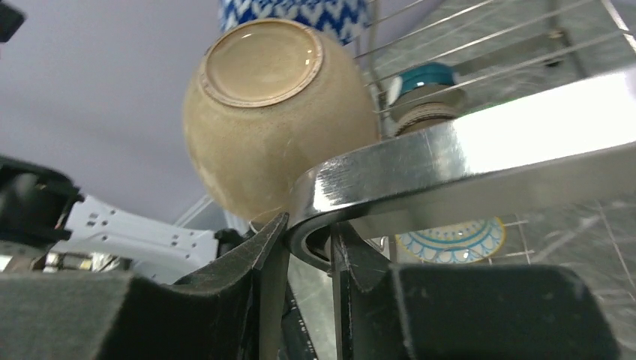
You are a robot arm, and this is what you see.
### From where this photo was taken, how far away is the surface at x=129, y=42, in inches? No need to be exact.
Estimated at 21 in.

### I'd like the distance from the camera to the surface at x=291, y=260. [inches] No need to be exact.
The camera is 24 in from the surface at x=291, y=260.

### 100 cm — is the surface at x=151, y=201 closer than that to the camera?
Yep.

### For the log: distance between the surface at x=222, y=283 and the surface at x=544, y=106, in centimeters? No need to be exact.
That's roughly 9 cm.

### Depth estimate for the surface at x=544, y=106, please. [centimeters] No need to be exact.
Around 8 cm.

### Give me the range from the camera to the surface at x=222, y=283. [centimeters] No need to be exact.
Roughly 7 cm.

